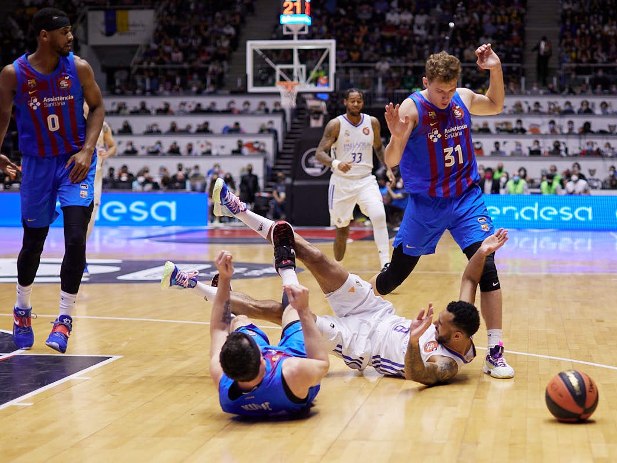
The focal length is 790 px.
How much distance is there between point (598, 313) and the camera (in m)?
7.60

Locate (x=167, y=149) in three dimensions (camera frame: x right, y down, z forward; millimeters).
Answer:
(-4794, -2791, 26917)

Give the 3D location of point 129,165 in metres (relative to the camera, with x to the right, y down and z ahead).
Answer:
(-5.95, -2.18, 26.21)

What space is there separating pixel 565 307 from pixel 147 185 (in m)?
17.6

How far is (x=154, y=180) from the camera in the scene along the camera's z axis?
955 inches

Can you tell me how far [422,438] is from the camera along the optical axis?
12.4ft

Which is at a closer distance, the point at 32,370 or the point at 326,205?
the point at 32,370

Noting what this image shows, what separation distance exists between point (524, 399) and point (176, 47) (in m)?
29.1

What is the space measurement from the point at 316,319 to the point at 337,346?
26 centimetres

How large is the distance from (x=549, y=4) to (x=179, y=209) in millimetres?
18433

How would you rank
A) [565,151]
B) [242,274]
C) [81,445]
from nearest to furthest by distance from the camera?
[81,445] → [242,274] → [565,151]

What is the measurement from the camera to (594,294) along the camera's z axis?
8.88 meters

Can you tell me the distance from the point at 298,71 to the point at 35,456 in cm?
1980

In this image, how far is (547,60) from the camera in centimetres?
2796

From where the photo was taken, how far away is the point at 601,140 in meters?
25.4

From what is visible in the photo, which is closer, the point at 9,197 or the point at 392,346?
the point at 392,346

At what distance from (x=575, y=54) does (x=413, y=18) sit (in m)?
6.34

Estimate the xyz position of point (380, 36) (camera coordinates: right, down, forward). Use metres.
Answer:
(2.79, -7.56, 30.60)

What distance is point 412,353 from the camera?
4620 mm

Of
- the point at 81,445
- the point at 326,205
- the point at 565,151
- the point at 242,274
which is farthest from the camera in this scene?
the point at 565,151

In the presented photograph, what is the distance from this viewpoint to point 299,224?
21206 mm

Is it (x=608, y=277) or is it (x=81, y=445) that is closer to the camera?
(x=81, y=445)

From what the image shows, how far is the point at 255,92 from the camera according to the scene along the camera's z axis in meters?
28.1
